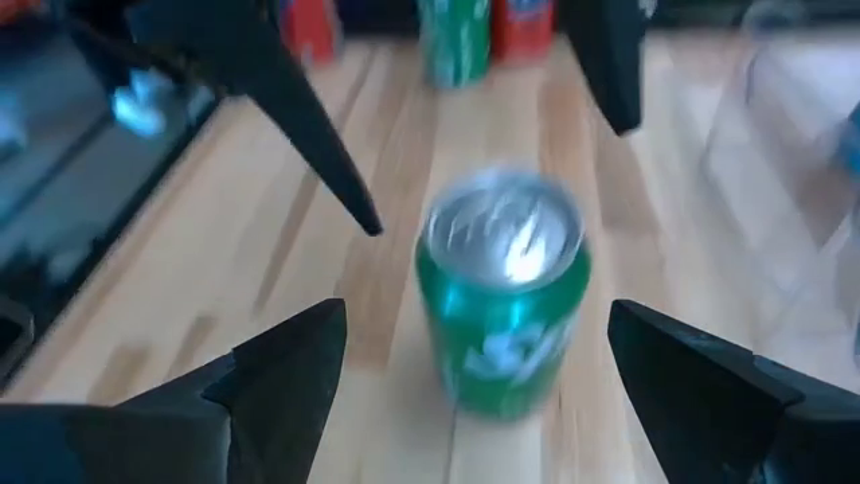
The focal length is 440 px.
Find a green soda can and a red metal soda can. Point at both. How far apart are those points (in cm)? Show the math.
Green soda can: pixel (503, 260), depth ≈ 14.3 cm
Red metal soda can: pixel (309, 22), depth ≈ 45.4 cm
Gap in the image plane ≈ 28.7 cm
Depth gap = 45.4 − 14.3 = 31.1 cm
Straight-line distance = √(gap in the image plane² + depth gap²) = √(28.7² + 31.1²) = 42.3 cm
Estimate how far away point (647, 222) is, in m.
0.302
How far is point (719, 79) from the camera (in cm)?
40.4
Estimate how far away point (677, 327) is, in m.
0.088
